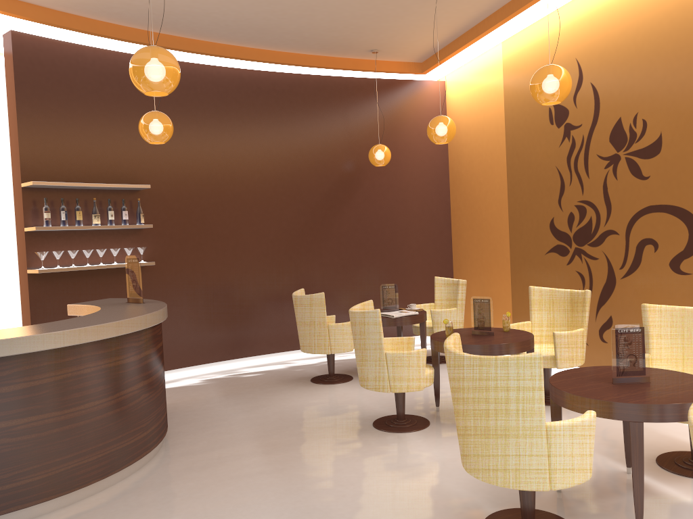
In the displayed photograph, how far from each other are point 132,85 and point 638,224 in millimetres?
5544

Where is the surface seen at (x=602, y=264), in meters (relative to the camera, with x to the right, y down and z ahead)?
(2.51, 0.05, 5.88)

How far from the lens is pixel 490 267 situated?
310 inches

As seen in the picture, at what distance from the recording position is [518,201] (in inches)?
283

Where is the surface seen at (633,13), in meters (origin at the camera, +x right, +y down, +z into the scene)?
(2.55, -2.19, 5.34)

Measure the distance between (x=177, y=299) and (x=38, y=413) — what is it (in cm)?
368

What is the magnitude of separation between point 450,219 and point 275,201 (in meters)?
2.66

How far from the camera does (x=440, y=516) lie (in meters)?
3.34

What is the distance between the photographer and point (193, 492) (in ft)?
12.6

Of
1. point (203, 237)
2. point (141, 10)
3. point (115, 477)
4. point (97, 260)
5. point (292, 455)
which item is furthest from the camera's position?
point (203, 237)

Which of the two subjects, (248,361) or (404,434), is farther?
(248,361)

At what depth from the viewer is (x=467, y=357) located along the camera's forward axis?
2.90 meters

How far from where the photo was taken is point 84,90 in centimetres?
650

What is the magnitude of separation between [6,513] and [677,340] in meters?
4.40

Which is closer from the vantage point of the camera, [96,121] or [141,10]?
[141,10]

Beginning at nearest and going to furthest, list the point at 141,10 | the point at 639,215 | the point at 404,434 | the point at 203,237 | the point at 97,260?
the point at 404,434, the point at 639,215, the point at 141,10, the point at 97,260, the point at 203,237

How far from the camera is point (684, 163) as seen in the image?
491 centimetres

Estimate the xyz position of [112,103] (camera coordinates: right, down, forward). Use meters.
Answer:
(-2.61, -1.74, 6.71)

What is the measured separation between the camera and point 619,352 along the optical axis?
11.1ft

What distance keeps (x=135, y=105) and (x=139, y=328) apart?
3.65 m

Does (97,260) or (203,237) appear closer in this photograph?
(97,260)

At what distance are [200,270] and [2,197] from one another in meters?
2.29

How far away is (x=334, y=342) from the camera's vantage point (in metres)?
6.36
